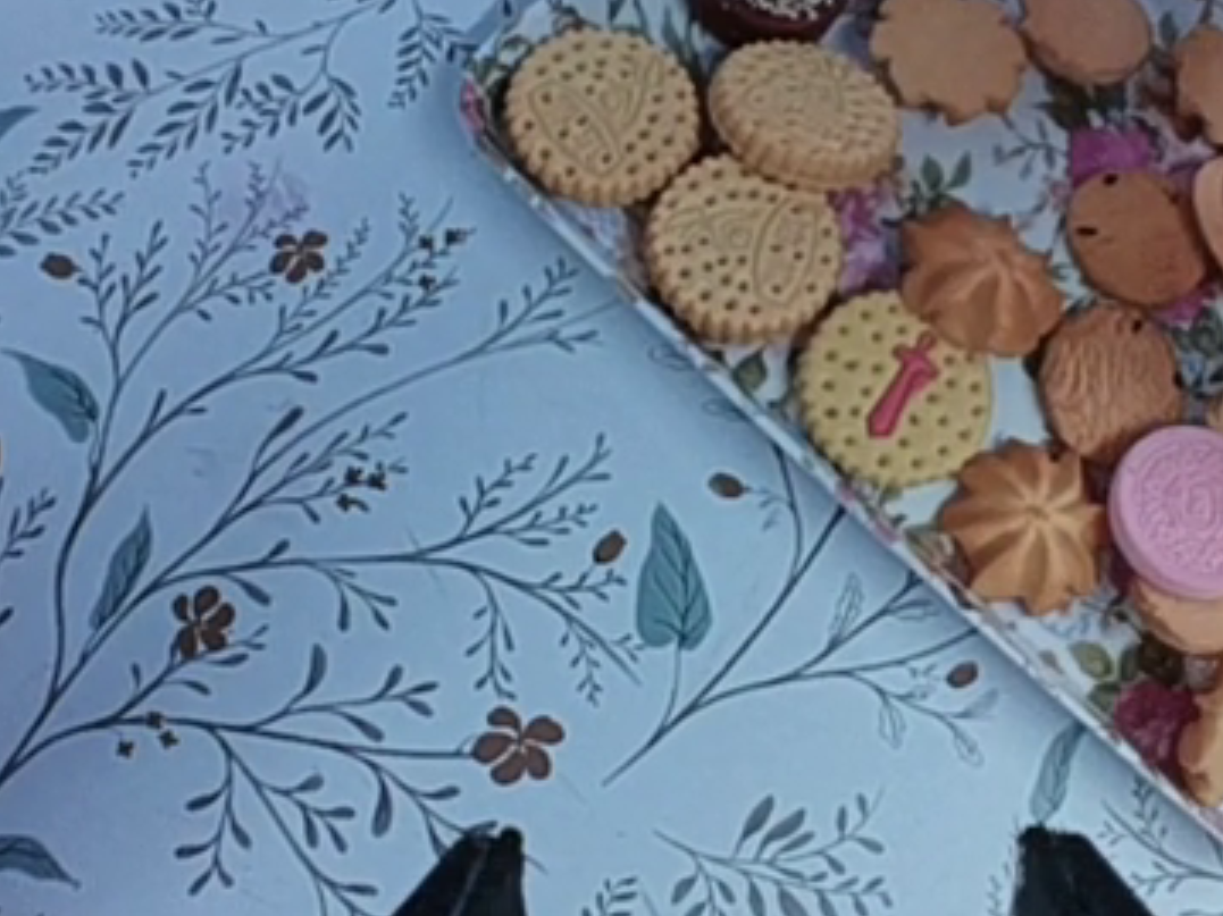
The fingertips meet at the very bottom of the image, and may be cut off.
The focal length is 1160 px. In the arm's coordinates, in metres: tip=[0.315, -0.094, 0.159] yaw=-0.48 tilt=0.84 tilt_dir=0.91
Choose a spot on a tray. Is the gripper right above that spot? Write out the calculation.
Tray: at (1156, 720)
Going straight down, the gripper lands at: (633, 796)
Error right in the image: about 0.126 m
Error up in the image: about 0.014 m
Image right, in the arm's axes = (cos(yaw), sin(yaw)) = (cos(-0.48), sin(-0.48)) = (0.887, -0.462)
Image up, in the arm's axes = (-sin(yaw), cos(yaw)) = (0.462, 0.887)
Move = error right * image right + error up * image up = 0.126 * (0.887, -0.462) + 0.014 * (0.462, 0.887) = (0.118, -0.046) m
New position = tip + move = (0.315, -0.094) + (0.118, -0.046) = (0.433, -0.140) m
Length of the move = sqrt(0.118^2 + (-0.046)^2) = 0.127 m
Lined up (within 0.02 m)? 0.127 >= 0.02, so no
